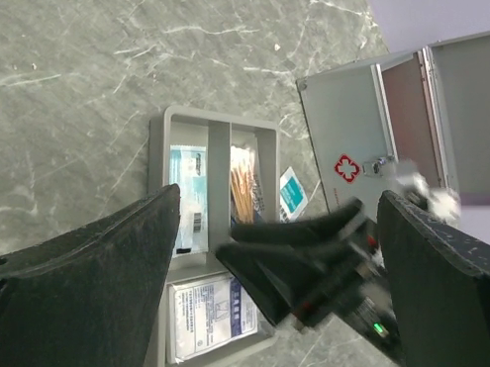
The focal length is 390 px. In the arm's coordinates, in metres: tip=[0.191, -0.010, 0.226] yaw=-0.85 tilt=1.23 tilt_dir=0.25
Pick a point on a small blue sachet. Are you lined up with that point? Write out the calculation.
Small blue sachet: pixel (294, 191)
Spot straight below the gripper: (51, 192)
Gap right in the image ≈ 0.273 m
Gap up in the image ≈ 0.006 m
Image right, in the arm's axes = (cos(yaw), sin(yaw)) = (cos(-0.85), sin(-0.85)) = (0.660, -0.751)
Image up, in the arm's axes = (-sin(yaw), cos(yaw)) = (0.751, 0.660)
Move = gap right × image right + gap up × image up = 0.273 × (0.660, -0.751) + 0.006 × (0.751, 0.660) = (0.185, -0.201) m
Target = tip + move = (0.191, -0.010) + (0.185, -0.201) = (0.376, -0.211) m
Distance to move = √(0.185² + (-0.201)²) = 0.273 m
Lined up (within 0.02 m)? 0.273 ≥ 0.02, so no
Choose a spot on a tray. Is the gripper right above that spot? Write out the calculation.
Tray: pixel (214, 124)
Spot straight below the gripper: (51, 192)
Gap right in the image ≈ 0.128 m
Gap up in the image ≈ 0.069 m
Image right, in the arm's axes = (cos(yaw), sin(yaw)) = (cos(-0.85), sin(-0.85)) = (0.660, -0.751)
Image up, in the arm's axes = (-sin(yaw), cos(yaw)) = (0.751, 0.660)
Move = gap right × image right + gap up × image up = 0.128 × (0.660, -0.751) + 0.069 × (0.751, 0.660) = (0.136, -0.051) m
Target = tip + move = (0.191, -0.010) + (0.136, -0.051) = (0.327, -0.061) m
Distance to move = √(0.136² + (-0.051)²) = 0.145 m
Lined up (within 0.02 m)? 0.145 ≥ 0.02, so no
